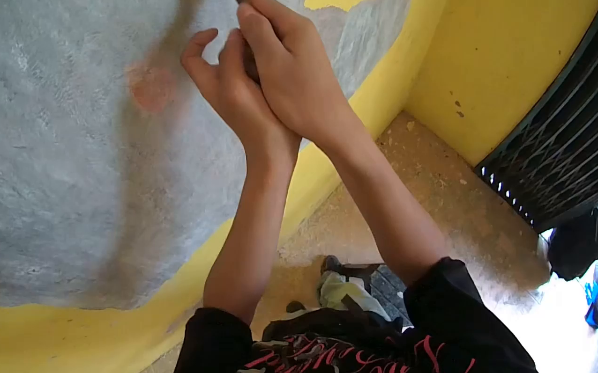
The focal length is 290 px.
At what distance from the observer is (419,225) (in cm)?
27.6

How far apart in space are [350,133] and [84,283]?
447 mm

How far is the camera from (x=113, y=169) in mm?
263

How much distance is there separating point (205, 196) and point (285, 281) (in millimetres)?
1155

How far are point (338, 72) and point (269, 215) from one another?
0.448 m

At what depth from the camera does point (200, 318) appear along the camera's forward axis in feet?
1.048

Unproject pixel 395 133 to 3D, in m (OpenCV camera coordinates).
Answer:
(0.647, -0.332, 1.810)

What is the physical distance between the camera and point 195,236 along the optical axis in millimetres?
564

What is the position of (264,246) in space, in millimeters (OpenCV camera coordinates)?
(-33, 61, 286)

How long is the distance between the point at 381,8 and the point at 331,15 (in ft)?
0.777

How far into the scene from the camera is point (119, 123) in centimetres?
23.3

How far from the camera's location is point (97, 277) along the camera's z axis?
1.207 ft

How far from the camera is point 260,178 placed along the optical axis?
236mm

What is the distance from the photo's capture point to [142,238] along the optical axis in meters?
0.409

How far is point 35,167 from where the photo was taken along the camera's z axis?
174 mm

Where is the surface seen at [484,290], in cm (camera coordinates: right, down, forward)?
(119.7, 69.7, 147.1)
